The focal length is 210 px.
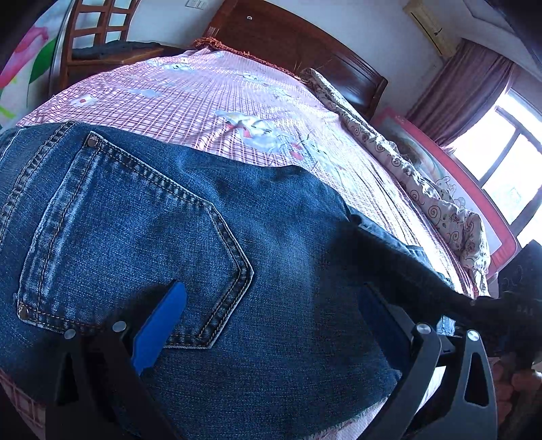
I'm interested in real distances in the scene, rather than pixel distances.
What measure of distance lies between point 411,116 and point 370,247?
2844 millimetres

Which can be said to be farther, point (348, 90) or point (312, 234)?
point (348, 90)

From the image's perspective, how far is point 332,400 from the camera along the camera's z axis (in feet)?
0.30

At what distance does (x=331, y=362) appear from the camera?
0.362ft

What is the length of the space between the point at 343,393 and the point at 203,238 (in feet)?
0.44

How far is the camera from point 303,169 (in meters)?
0.22

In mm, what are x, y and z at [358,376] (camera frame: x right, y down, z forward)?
(61, 105, 109)

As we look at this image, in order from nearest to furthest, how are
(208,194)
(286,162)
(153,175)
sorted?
(153,175) → (208,194) → (286,162)

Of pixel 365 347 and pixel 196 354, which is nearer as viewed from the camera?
pixel 196 354

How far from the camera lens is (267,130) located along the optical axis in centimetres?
34.2

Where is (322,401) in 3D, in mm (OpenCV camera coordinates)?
(31, 104, 88)

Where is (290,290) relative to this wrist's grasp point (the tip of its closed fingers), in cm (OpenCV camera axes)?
(1.3, 0.8, 0.4)

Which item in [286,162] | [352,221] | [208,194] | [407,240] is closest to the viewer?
[208,194]

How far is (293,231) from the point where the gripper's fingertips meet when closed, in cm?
5.5

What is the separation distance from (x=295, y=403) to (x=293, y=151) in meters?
0.33

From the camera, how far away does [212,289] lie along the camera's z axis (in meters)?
0.11

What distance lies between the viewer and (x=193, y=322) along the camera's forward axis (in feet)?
0.30

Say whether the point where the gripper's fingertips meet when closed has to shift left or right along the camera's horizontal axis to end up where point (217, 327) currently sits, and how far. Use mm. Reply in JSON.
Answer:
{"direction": "left", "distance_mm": 27}

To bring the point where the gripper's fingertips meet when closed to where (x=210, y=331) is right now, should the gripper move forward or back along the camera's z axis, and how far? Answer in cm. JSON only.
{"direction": "back", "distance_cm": 3.9}

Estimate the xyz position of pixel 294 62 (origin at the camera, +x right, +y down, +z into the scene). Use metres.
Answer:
(0.209, -1.428, 1.389)

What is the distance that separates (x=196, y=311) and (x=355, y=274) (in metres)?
0.14

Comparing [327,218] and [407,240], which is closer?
[327,218]

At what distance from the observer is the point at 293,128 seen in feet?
1.43

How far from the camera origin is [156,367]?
6.7 cm

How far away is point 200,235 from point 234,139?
0.586 feet

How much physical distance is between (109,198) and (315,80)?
1.57m

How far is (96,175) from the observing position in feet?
0.30
